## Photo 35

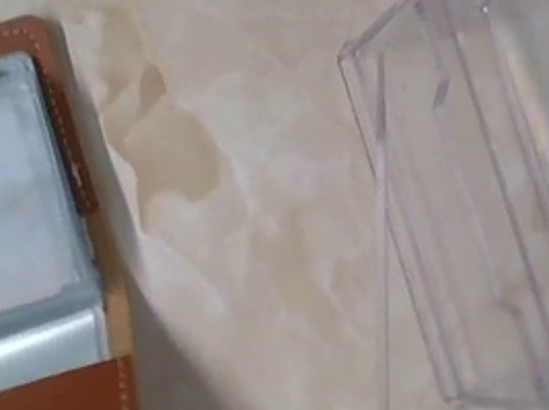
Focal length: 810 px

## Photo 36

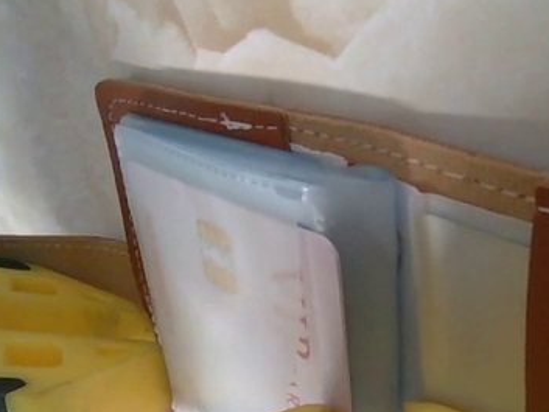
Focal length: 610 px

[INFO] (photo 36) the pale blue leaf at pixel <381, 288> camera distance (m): 0.083
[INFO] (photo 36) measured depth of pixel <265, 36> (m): 0.096
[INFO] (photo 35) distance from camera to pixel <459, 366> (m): 0.220
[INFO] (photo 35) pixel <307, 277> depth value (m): 0.225
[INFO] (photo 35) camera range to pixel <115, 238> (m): 0.230
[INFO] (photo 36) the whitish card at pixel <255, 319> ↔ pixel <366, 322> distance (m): 0.021
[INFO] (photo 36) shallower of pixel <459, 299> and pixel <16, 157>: pixel <459, 299>
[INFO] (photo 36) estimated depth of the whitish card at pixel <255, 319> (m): 0.098
